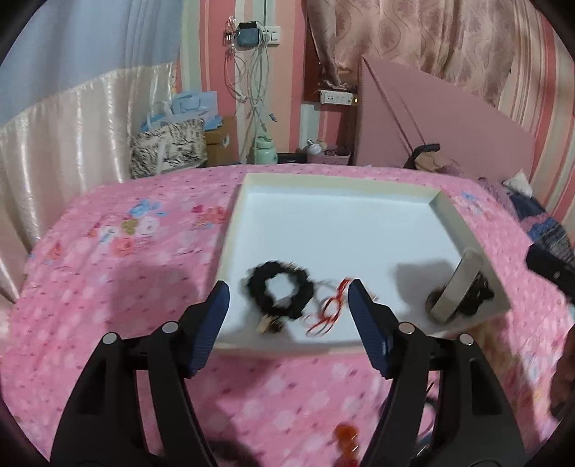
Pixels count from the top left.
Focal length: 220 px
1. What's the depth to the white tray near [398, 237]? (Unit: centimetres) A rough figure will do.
27 centimetres
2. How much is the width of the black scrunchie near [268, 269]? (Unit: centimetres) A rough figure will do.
6 centimetres
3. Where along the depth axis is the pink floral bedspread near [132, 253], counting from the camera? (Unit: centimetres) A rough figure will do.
22 centimetres
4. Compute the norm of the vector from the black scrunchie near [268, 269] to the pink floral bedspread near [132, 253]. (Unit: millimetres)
172 millimetres
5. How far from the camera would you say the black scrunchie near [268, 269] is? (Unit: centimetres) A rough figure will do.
21 centimetres
